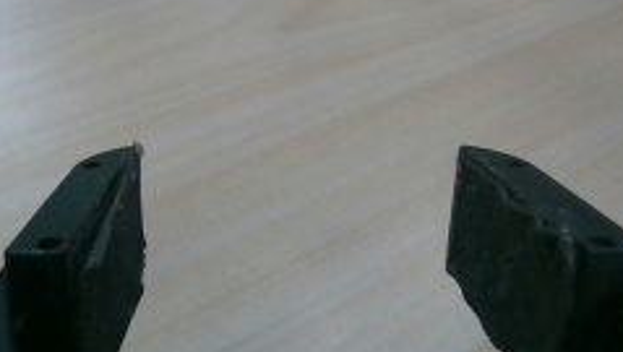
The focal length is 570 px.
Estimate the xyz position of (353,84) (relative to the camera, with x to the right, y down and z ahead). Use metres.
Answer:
(0.014, -0.033, 0.205)

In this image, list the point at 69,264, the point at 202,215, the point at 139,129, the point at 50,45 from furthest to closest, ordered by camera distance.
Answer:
the point at 50,45 → the point at 139,129 → the point at 202,215 → the point at 69,264

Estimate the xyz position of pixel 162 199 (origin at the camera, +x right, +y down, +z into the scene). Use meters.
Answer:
(-0.042, 0.007, 0.157)

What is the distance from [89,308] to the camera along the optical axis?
0.230ft

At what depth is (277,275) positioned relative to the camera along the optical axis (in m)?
0.15

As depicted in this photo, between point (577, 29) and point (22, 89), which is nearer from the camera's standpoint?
point (22, 89)

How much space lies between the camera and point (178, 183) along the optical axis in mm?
162

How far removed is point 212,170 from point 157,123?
0.091 feet

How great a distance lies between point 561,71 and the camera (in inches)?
8.84

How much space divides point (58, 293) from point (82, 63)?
0.15m

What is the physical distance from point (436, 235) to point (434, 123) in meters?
0.05

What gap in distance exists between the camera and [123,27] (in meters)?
0.21

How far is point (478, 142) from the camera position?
0.626 feet

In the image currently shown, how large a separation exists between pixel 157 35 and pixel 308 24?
61 millimetres

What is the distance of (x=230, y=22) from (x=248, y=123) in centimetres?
6.2

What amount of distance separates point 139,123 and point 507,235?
12.6cm

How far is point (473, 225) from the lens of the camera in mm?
97

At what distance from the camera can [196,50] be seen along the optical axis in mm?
209

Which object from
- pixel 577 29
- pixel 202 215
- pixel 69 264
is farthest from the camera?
pixel 577 29

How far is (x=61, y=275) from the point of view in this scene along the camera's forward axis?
65 millimetres

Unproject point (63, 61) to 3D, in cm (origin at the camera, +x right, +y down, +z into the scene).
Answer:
(-9.0, -4.2, 19.6)

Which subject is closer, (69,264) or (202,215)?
(69,264)

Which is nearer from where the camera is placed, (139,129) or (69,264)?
(69,264)
